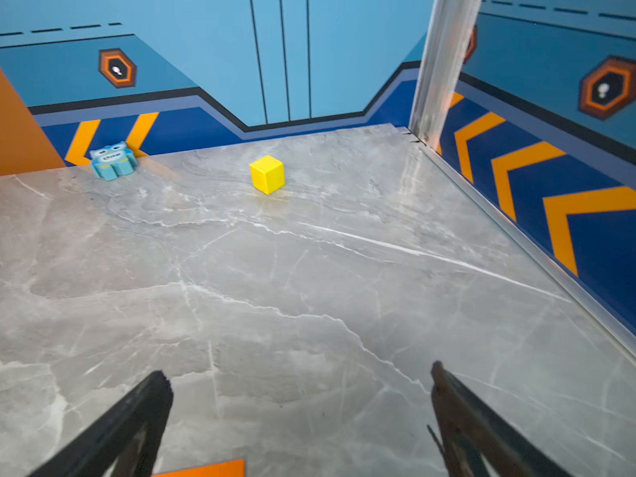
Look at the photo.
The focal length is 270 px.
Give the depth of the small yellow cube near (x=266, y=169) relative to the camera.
31.2cm

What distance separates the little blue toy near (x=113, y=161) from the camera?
37.0cm

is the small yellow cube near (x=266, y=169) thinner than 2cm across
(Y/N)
N

